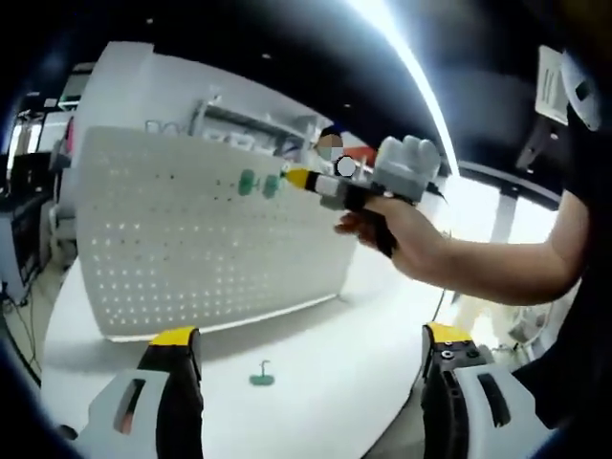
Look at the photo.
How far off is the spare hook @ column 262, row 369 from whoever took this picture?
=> The spare hook @ column 262, row 369 sits about 296 mm away.
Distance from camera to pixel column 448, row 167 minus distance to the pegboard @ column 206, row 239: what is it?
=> Around 3865 mm, I think.
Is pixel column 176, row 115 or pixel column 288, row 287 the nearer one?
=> Pixel column 288, row 287.
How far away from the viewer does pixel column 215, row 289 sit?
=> It's roughly 354 mm from the lens.
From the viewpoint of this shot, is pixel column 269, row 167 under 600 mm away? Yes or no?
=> Yes.
